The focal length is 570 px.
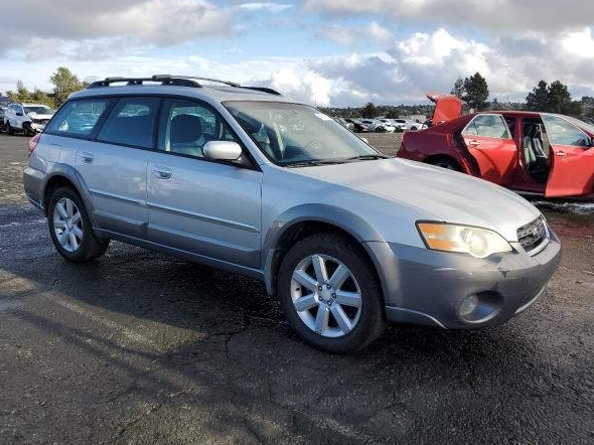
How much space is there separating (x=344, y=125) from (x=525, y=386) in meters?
2.90

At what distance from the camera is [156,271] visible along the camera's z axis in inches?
207

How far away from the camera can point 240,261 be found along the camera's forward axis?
395 cm

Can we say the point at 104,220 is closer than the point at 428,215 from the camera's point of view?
No

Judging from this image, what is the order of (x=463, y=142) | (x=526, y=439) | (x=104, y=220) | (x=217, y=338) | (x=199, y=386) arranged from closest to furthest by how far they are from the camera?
1. (x=526, y=439)
2. (x=199, y=386)
3. (x=217, y=338)
4. (x=104, y=220)
5. (x=463, y=142)

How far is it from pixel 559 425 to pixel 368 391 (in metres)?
0.93

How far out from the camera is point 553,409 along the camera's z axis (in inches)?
114

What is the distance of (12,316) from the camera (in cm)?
409

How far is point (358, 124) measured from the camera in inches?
2223

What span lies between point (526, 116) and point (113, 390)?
8071 millimetres

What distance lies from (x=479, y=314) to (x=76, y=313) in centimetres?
282

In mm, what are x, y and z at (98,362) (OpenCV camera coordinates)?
(-1171, 827, 3354)

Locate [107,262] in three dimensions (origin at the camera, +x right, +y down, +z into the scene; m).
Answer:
(-1.85, 0.39, 5.55)

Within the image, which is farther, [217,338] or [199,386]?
[217,338]

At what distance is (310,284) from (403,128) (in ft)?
216

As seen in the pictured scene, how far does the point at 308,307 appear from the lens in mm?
3575

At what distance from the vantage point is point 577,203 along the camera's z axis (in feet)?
33.0

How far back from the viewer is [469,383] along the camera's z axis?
3148 mm

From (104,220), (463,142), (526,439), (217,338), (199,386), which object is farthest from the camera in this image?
(463,142)

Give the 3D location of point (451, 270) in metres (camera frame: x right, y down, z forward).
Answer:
(0.84, 0.26, 3.08)

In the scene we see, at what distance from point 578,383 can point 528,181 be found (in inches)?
247

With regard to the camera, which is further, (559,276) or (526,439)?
(559,276)

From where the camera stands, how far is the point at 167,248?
4454 mm
